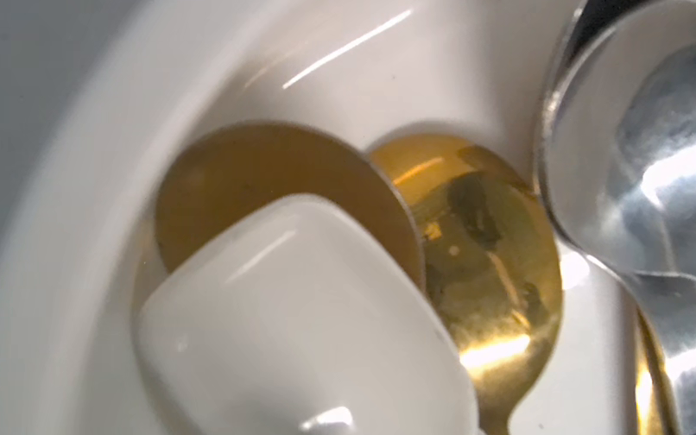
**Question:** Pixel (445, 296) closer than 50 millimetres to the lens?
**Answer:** no

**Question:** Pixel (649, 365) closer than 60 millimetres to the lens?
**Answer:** no

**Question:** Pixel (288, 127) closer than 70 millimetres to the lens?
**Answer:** no

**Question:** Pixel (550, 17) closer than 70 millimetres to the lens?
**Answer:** no

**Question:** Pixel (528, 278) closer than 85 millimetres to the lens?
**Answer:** no

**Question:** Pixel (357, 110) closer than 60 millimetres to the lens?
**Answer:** no

